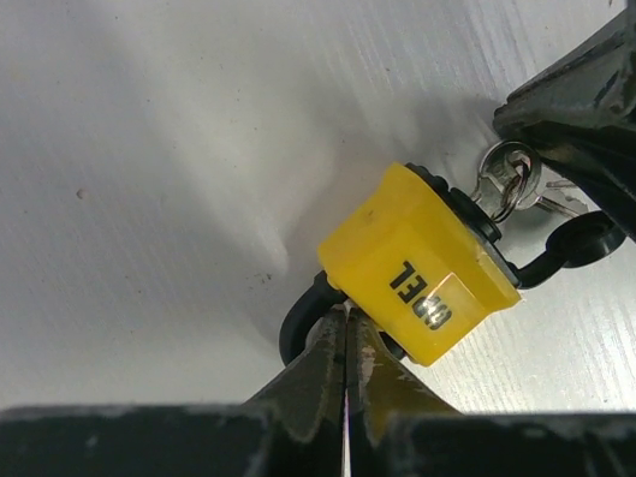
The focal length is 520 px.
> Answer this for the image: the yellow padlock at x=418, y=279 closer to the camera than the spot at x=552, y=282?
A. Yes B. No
A.
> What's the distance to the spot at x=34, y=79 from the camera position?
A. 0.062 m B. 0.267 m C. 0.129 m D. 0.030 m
C.
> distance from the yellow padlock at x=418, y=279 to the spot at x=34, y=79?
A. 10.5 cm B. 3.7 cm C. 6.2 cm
A.
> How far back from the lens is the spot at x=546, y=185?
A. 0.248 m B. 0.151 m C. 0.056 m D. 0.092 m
B.
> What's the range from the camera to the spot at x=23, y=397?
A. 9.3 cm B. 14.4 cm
B.
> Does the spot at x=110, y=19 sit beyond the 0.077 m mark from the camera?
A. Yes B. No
A.
